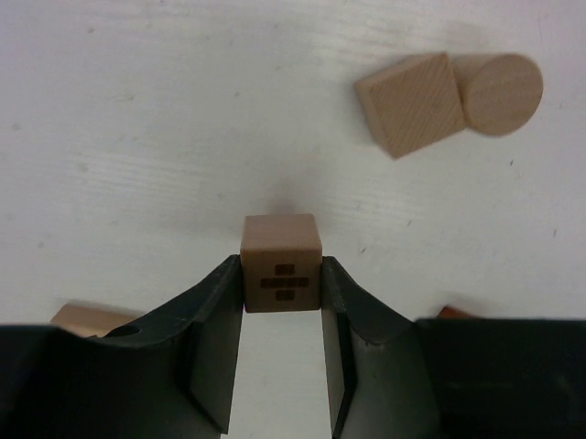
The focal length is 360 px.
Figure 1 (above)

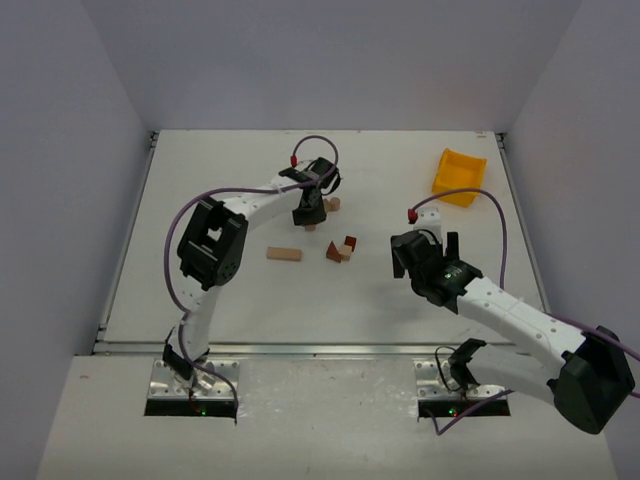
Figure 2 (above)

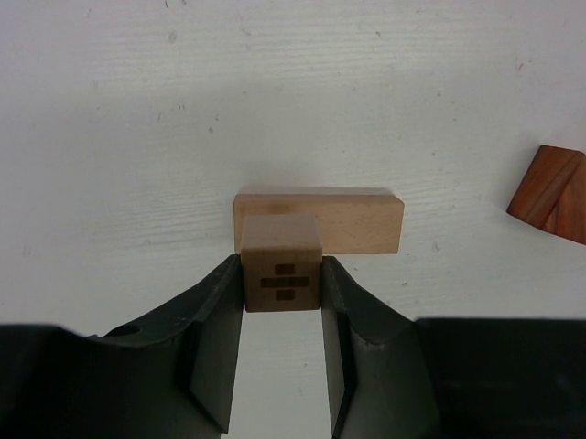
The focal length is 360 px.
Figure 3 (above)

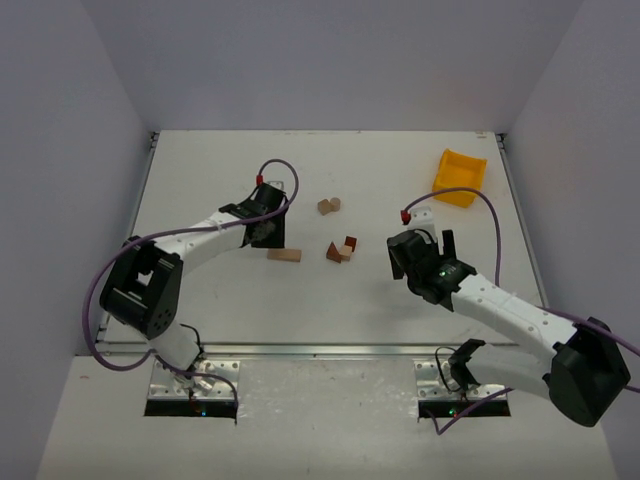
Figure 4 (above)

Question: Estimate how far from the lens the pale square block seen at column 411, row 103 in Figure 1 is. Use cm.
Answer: Its depth is about 13.0 cm.

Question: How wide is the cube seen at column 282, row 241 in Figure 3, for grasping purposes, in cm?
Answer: Around 2.9 cm, I'd say.

